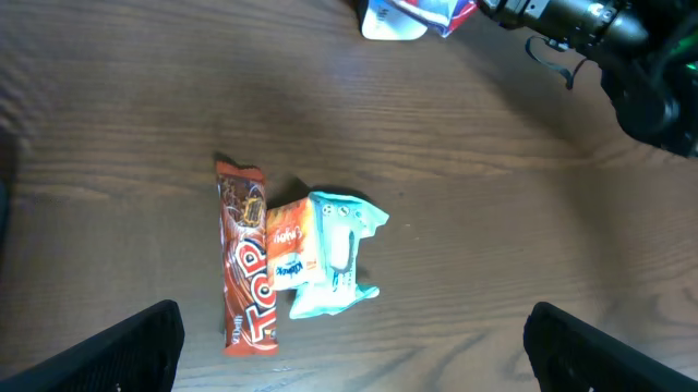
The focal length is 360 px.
Before I go further, how long is the small orange packet at pixel (295, 267)? Tell me briefly. Somewhere around 7.4 centimeters.
